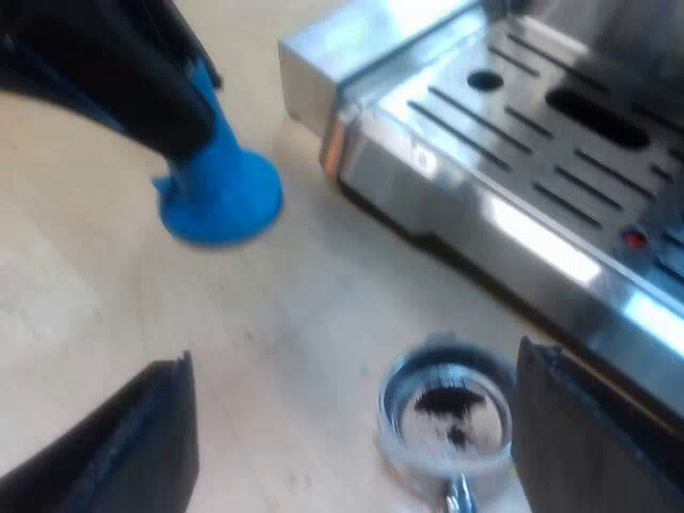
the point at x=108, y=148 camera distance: 15.7 in.
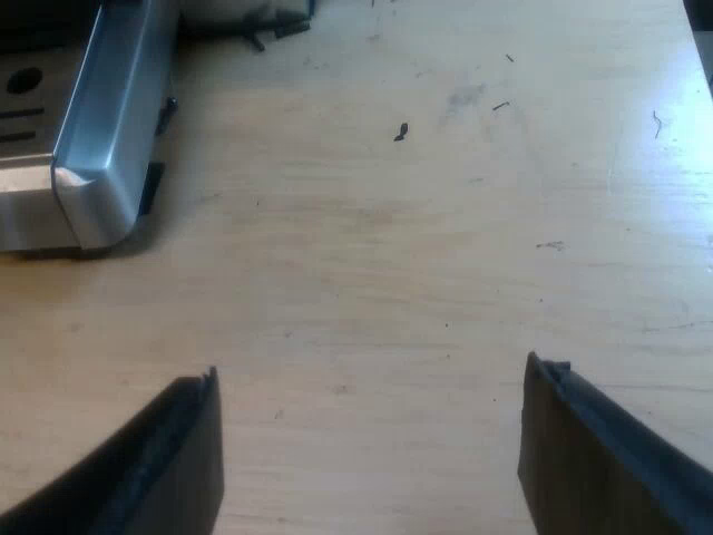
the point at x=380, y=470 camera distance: 11.1 in.
